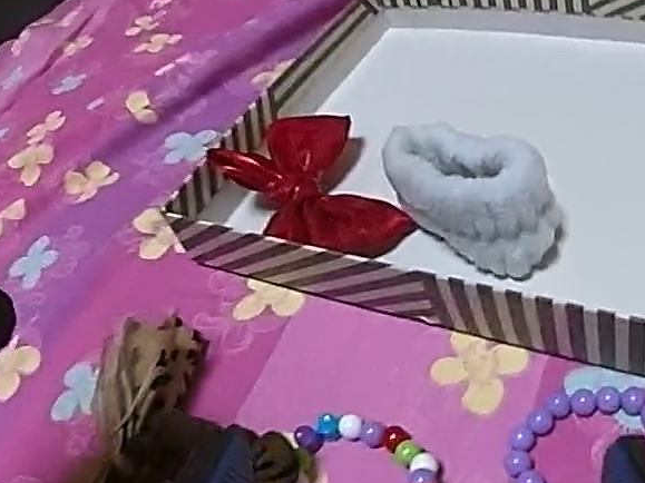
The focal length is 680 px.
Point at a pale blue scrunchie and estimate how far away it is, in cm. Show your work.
Location: (484, 197)
Endpoints: (390, 185), (563, 218)
Size in the image = √((563 - 390)² + (218 - 185)²) = 176 px
Real size ≈ 7.3 cm
Depth = focal length × real size / size in the image = 680 × 7.3 / 176 = 28.2 cm
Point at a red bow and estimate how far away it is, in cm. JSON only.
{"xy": [350, 225], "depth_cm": 30.8}
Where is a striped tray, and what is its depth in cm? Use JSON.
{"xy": [560, 329], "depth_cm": 23.9}
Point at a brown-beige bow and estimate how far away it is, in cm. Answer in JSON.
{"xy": [144, 386], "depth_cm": 25.6}
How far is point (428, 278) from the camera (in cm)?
25.0
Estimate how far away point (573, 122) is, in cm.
34.4
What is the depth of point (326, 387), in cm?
27.4
